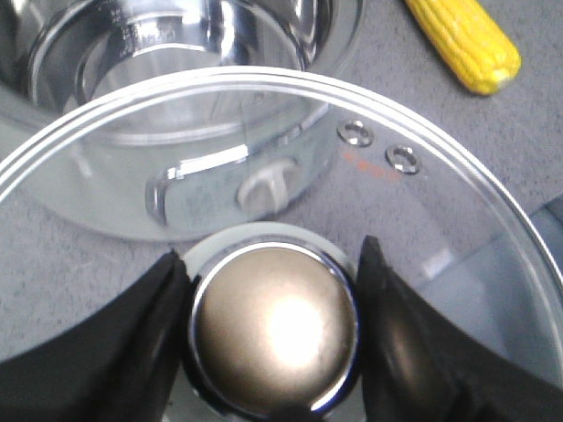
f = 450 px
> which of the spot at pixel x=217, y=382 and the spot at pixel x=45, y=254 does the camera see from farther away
the spot at pixel x=45, y=254
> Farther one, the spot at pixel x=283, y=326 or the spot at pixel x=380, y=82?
the spot at pixel x=380, y=82
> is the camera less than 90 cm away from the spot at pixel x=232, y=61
yes
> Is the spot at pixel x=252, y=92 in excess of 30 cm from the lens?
no
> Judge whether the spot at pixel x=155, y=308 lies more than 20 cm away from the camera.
no
